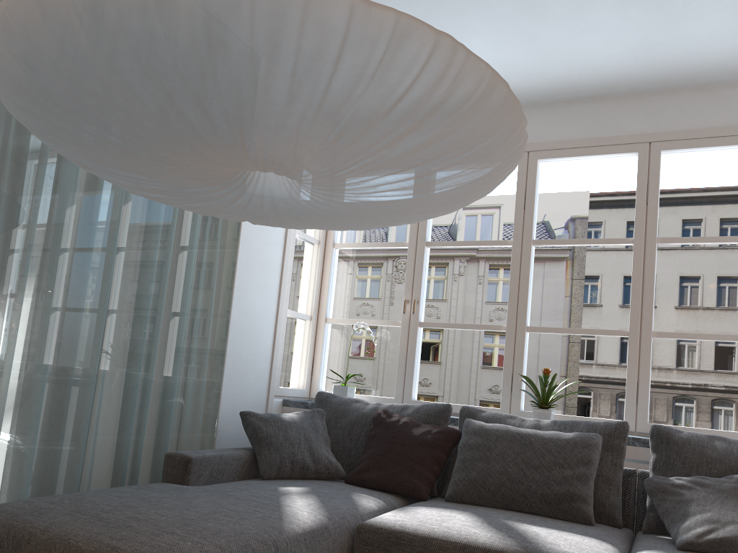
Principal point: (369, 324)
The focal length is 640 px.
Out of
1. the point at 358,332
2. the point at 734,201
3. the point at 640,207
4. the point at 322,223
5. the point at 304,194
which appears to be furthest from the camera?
the point at 734,201

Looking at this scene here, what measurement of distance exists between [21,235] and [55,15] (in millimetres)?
1398

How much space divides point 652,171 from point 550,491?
1.98 m

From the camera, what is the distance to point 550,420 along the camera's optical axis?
3.15m

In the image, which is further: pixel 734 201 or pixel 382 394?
pixel 382 394

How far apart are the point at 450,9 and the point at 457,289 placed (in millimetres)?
60438

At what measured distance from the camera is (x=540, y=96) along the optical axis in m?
3.88

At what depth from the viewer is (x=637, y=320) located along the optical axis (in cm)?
354

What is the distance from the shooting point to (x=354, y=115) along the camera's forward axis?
1369 millimetres

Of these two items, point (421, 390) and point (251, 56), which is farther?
point (421, 390)

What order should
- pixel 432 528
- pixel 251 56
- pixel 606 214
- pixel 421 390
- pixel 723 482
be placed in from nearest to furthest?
pixel 251 56
pixel 432 528
pixel 723 482
pixel 606 214
pixel 421 390

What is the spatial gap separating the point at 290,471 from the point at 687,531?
1747mm

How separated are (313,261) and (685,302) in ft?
136

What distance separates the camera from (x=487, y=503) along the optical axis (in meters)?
2.88

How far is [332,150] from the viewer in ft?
4.91

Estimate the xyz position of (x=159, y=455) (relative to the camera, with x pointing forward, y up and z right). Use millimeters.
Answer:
(3120, -642, -1025)

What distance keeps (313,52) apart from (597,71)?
111 inches

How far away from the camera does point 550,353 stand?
57760mm

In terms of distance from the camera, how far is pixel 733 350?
50322 mm

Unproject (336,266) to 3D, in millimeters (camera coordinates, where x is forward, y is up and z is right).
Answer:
(42178, 3816, -2170)

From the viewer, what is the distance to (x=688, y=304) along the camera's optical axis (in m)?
52.8

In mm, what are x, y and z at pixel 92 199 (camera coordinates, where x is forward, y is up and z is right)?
(2705, 532, -1173)

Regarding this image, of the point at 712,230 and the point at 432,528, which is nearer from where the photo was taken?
the point at 432,528
